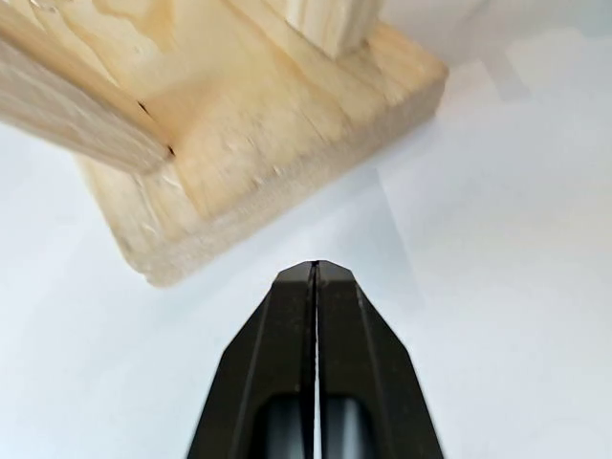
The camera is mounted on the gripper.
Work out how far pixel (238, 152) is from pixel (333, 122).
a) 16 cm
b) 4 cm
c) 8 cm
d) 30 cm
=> b
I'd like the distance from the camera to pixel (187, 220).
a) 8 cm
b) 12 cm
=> b
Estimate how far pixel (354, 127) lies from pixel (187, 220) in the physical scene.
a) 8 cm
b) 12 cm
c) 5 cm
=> a
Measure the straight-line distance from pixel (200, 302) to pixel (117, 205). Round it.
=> 5 cm
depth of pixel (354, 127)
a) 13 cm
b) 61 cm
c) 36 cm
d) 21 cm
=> a
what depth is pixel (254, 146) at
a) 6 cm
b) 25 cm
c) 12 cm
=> c
